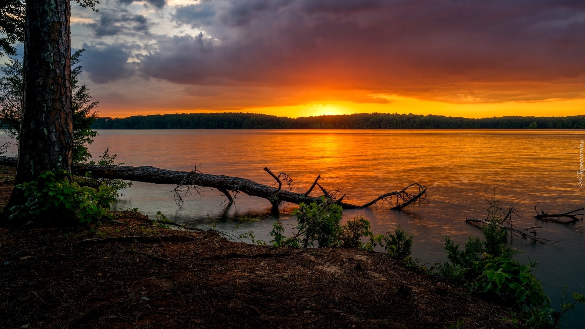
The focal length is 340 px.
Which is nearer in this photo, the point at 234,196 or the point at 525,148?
the point at 234,196

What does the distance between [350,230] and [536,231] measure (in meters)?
7.37

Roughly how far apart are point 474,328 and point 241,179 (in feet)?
35.6

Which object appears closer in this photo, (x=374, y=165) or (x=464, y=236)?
(x=464, y=236)

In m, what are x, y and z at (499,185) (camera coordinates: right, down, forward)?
(12.79, 1.29, 20.77)

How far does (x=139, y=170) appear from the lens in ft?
47.1

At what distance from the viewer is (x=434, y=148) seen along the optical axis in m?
58.1

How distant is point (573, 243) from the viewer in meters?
10.0

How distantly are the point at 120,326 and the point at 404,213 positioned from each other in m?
12.3

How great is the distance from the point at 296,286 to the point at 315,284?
31 centimetres

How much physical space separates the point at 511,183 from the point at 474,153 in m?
27.9

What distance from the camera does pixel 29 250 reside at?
5.27 m

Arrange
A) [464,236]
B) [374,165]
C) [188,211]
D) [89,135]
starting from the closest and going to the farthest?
[464,236]
[188,211]
[89,135]
[374,165]

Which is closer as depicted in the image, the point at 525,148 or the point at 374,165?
the point at 374,165

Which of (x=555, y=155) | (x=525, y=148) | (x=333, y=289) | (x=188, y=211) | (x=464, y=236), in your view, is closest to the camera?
(x=333, y=289)

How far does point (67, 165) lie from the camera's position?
6828mm

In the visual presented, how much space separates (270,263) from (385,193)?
1379cm

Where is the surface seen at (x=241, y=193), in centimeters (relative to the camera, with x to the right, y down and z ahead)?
(-273, 157, 1811)

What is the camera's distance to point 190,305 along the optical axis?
412cm

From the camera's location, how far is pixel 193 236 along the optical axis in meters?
7.43

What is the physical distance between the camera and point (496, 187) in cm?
2019

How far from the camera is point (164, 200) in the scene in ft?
52.4

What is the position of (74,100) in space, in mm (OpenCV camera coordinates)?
(-10675, -3160, 16484)
